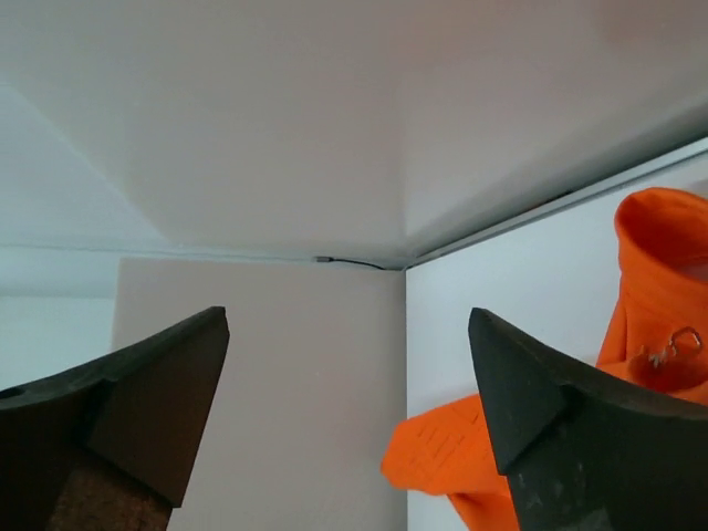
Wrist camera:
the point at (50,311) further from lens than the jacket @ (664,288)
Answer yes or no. yes
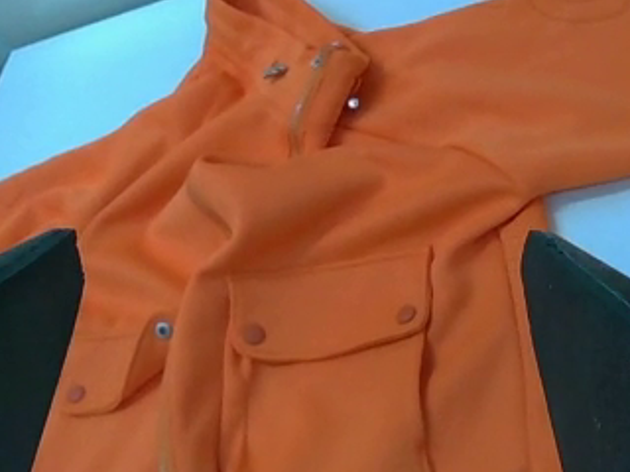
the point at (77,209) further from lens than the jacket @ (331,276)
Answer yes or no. yes
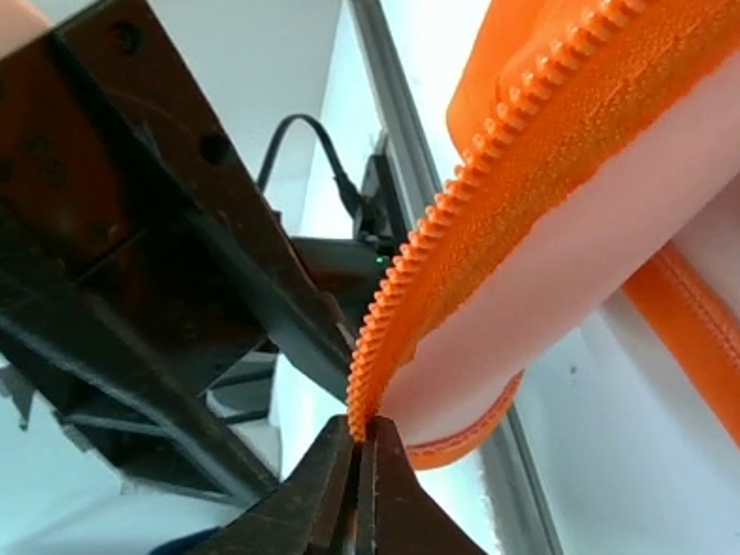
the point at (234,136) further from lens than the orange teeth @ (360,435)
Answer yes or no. yes
